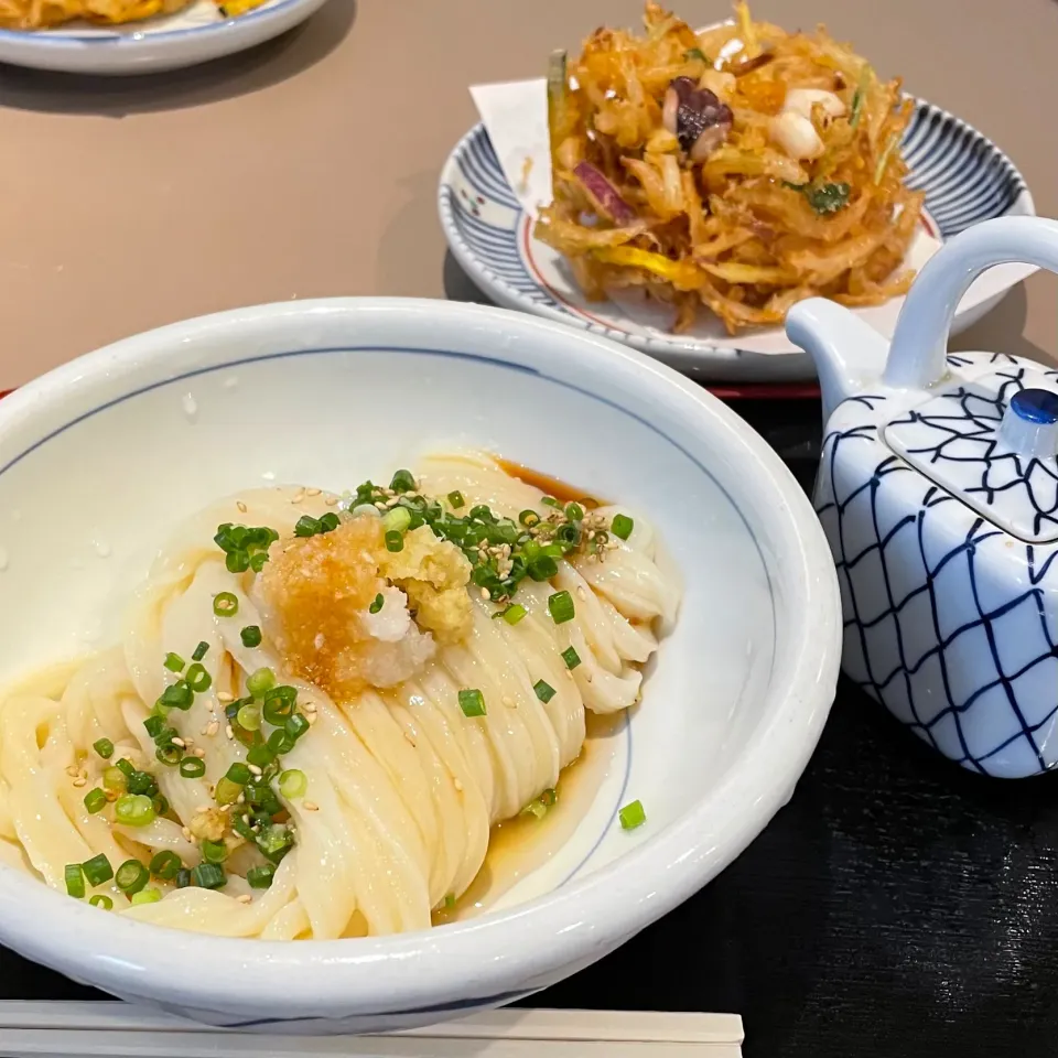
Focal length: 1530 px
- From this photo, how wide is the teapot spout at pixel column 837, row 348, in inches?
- 0.6 inches
